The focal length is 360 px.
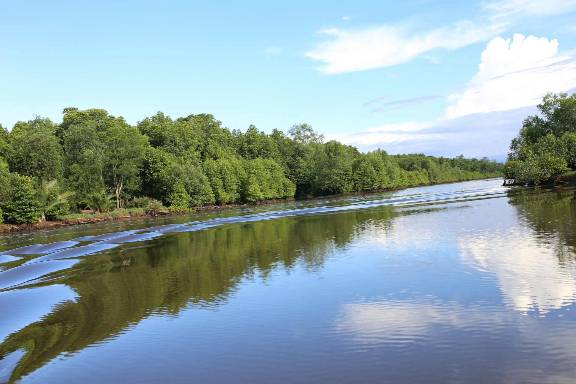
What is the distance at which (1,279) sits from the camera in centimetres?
1280

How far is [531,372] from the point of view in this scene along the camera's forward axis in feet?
14.7

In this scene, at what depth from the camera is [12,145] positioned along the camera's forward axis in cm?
5169

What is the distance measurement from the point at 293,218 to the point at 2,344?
24.2 meters

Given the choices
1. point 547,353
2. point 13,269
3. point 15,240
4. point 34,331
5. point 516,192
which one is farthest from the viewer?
point 516,192

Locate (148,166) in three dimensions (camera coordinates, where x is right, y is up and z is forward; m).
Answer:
(-26.28, 4.71, 68.12)

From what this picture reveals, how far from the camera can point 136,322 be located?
749cm

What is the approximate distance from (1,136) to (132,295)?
66.1m

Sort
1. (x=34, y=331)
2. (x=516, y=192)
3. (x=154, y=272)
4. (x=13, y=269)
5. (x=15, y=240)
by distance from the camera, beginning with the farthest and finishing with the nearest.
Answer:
(x=516, y=192) > (x=15, y=240) > (x=13, y=269) > (x=154, y=272) > (x=34, y=331)

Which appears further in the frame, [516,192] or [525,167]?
[525,167]

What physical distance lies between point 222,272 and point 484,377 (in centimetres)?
828

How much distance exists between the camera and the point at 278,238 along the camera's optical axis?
18.6 m

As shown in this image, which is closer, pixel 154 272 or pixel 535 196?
pixel 154 272

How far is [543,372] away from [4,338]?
9.22 meters

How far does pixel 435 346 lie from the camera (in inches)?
212

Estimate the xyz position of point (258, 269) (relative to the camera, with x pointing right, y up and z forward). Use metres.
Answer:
(-0.93, -2.46, 11.44)

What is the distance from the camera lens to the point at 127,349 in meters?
6.20

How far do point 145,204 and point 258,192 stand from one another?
25053mm

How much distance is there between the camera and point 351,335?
6.03 metres

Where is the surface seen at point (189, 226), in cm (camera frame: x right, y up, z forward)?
(-859, -298, 3164)

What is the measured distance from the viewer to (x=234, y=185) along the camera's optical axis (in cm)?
7362

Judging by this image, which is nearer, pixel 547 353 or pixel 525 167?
pixel 547 353

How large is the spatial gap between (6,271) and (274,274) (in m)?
11.2
